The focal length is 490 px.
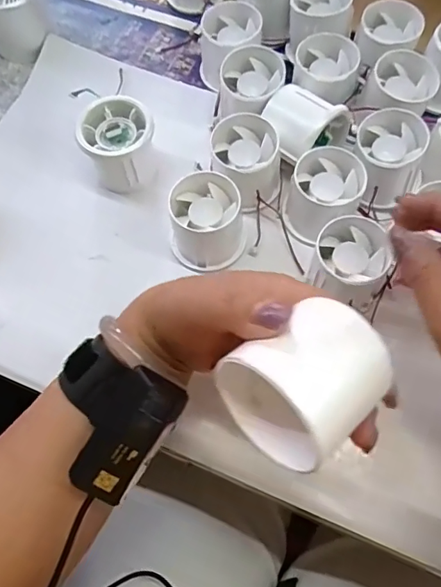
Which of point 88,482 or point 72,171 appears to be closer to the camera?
point 88,482

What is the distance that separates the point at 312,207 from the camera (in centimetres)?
34.6

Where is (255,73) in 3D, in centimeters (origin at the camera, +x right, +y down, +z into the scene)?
(2.8, -17.6, 39.8)

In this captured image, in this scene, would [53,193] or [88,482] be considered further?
[53,193]

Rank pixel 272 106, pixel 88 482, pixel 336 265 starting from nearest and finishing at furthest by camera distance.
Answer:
pixel 88 482, pixel 336 265, pixel 272 106

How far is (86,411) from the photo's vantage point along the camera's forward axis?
266 millimetres

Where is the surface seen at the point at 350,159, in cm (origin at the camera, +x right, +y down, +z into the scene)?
(9.5, -9.7, 35.7)

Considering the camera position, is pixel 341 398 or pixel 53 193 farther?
pixel 53 193

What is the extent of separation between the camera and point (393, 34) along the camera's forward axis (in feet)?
1.380

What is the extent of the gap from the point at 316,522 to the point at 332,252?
1.027 ft

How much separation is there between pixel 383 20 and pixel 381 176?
159mm

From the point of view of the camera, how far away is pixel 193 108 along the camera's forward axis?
0.428 metres

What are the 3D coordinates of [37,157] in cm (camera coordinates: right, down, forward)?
(-15.5, -11.5, 42.3)

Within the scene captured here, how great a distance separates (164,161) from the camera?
16.02 inches

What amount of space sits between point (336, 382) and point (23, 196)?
0.316 m

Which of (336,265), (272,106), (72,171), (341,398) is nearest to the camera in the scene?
(341,398)

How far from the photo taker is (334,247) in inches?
13.24

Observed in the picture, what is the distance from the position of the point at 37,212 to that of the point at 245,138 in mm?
175

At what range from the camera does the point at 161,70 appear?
18.14 inches

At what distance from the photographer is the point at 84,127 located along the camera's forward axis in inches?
14.78

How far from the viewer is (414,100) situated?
381 millimetres

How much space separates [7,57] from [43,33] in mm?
43
